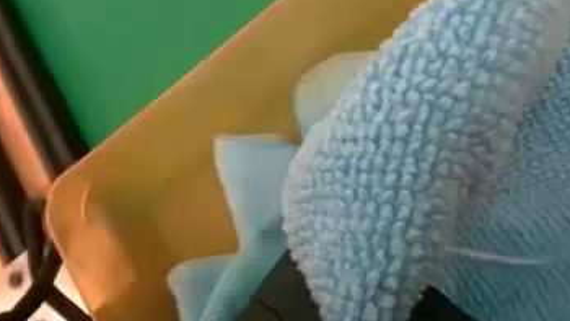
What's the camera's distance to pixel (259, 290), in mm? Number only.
76
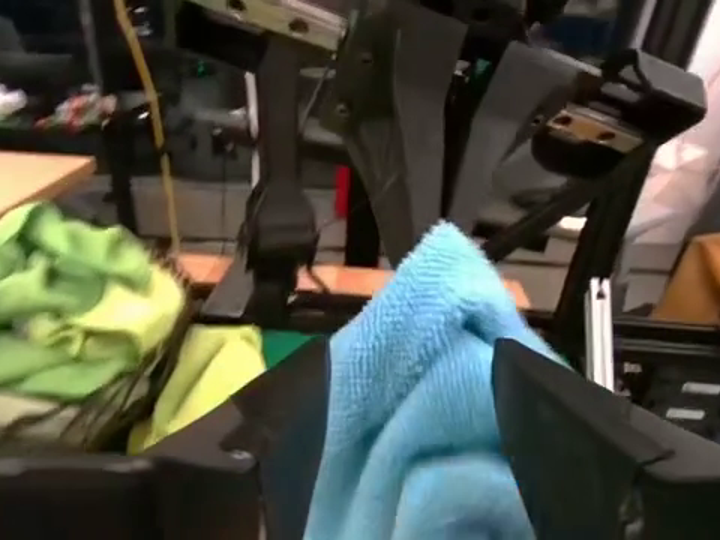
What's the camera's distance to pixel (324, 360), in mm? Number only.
92
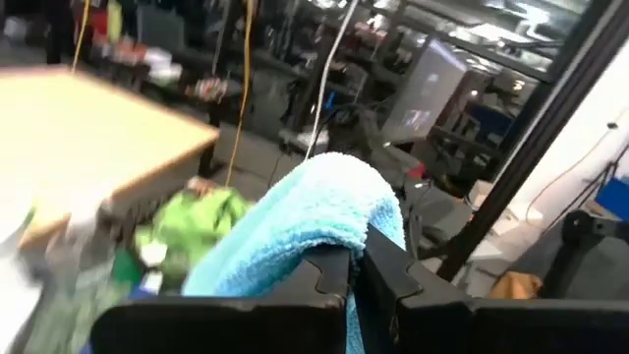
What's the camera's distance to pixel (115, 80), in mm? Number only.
2096
